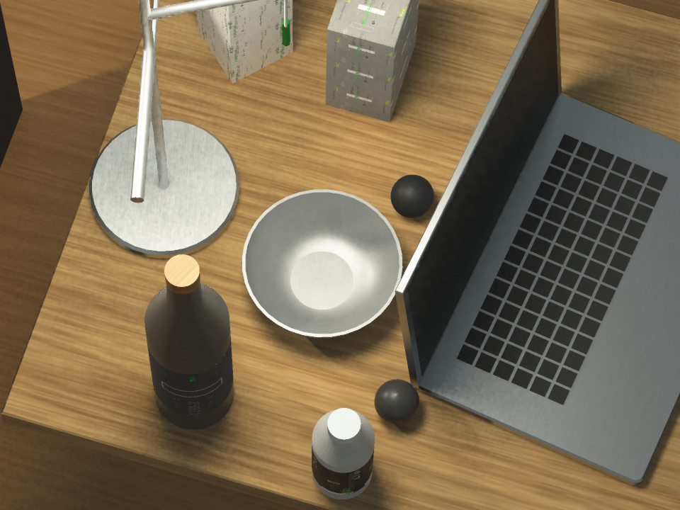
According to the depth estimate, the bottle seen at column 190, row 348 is 2.4m from the camera.
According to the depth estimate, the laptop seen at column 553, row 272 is 2.6m from the camera.
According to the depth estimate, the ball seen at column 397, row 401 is 2.6m from the camera.
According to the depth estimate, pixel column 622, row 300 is 2.6m from the camera.
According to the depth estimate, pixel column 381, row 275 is 2.6m from the camera.
